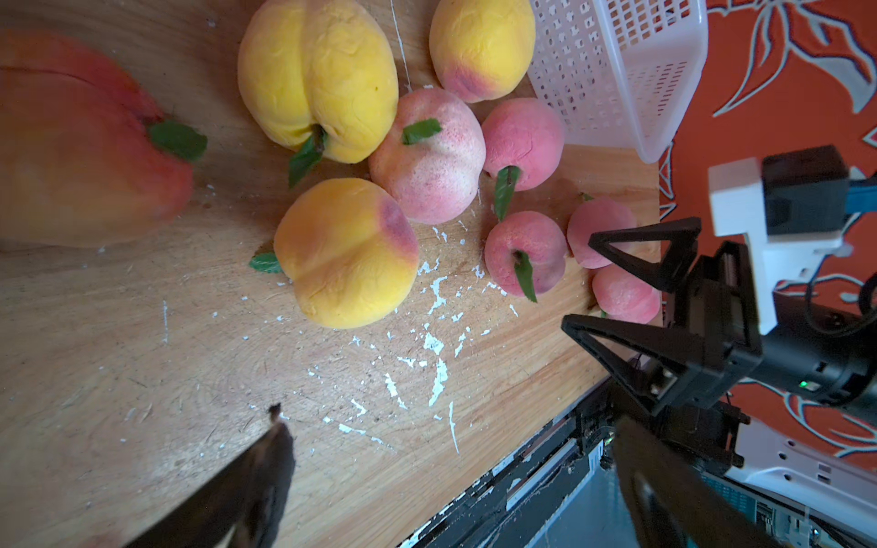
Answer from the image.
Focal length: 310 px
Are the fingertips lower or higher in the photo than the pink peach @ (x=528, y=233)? Lower.
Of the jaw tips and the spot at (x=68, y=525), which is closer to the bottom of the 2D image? The spot at (x=68, y=525).
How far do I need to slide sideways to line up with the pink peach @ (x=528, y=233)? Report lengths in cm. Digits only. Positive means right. +7.5
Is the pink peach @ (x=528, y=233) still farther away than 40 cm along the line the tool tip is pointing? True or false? False.
